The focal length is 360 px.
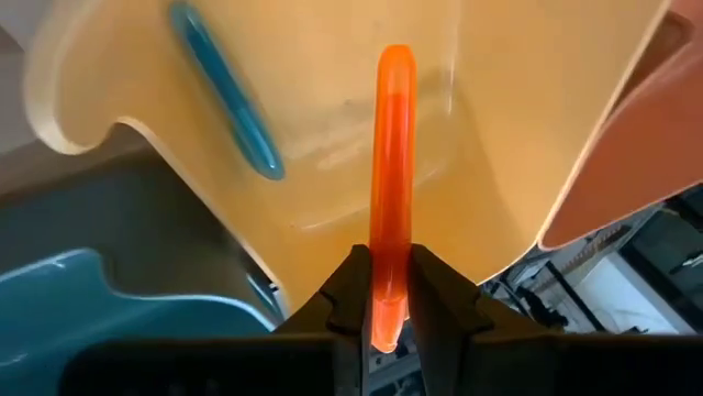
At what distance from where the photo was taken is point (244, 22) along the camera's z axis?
0.425 ft

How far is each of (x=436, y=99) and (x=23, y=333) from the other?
271mm

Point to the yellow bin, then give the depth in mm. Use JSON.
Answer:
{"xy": [516, 121], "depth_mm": 166}

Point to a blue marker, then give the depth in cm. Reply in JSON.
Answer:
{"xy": [229, 98], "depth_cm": 14.3}

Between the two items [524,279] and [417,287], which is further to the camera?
[524,279]

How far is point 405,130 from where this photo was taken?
9.8 cm

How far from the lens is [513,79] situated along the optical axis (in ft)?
0.509

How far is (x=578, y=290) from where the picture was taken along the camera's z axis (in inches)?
134.28

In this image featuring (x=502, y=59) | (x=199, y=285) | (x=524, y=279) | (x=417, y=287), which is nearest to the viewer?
(x=417, y=287)

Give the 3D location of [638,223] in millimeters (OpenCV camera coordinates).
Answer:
(2816, 252, 3535)

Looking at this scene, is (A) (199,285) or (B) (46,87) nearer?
(B) (46,87)

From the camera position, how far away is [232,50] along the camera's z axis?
0.135 meters

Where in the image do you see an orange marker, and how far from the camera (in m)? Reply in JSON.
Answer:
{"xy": [391, 175], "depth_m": 0.098}

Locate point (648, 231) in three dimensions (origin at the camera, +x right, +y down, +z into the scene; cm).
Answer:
(277.5, 31.3, 336.5)

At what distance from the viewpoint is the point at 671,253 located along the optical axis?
3.159m

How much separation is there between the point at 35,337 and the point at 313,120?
21.1cm

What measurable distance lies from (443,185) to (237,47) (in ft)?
0.507

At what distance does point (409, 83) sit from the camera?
9.6 cm

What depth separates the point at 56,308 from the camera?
0.201 metres

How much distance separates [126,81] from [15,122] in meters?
0.077
